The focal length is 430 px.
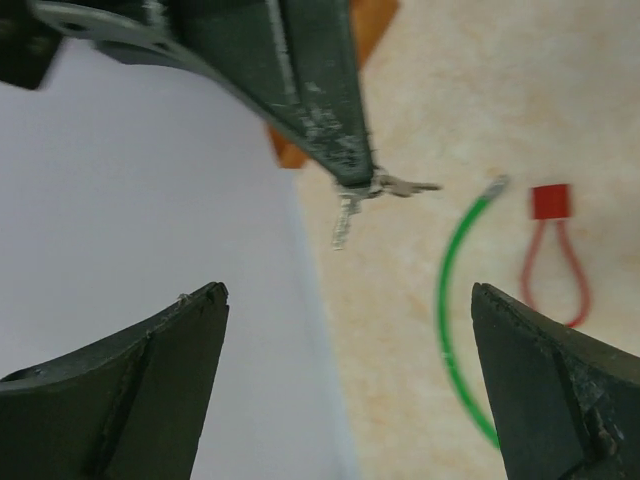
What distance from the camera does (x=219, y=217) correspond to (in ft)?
2.585

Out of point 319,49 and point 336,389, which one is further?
point 336,389

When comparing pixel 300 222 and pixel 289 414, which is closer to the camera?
pixel 289 414

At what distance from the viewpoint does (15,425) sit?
5.8 centimetres

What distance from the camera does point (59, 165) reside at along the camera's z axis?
0.696m

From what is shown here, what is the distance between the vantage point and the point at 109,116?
2.471 ft

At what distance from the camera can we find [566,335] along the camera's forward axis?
0.095m

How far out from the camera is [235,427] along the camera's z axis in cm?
69.7

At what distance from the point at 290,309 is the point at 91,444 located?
729mm

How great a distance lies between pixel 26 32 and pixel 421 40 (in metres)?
0.454

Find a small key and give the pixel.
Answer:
(407, 184)

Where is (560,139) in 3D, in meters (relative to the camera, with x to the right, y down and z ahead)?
(0.222, -0.093, 0.383)

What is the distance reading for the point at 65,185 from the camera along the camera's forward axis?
69.1cm

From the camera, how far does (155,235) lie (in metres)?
0.728

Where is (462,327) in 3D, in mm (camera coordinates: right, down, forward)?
(169, 104, 501)

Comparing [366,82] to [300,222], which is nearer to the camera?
[366,82]

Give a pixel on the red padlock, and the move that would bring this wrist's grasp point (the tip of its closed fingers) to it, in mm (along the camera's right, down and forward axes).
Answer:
[552, 200], offset (199, -55, 225)

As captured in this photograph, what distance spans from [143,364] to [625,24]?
0.420 meters

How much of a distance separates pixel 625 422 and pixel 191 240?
740mm
